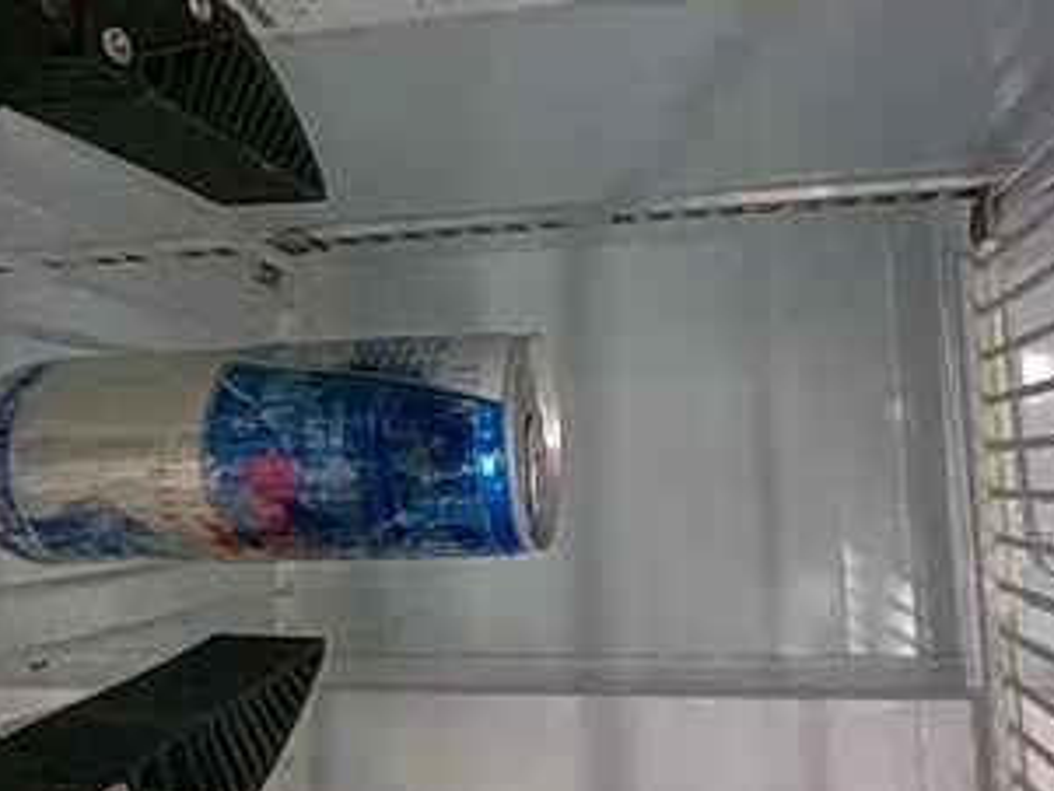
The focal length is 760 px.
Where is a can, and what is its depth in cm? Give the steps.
Pixel: (334, 449)
Edge pixels: (261, 348), (268, 558)
Span in the image = sqrt((268 - 261)^2 + (558 - 348)^2) = 210 px
True span: about 4.8 cm
Distance = focal length * true span / span in the image = 760 * 4.8 / 210 = 17.4 cm
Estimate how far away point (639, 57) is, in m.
0.190
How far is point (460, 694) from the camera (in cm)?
31.0
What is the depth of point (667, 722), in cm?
29.6
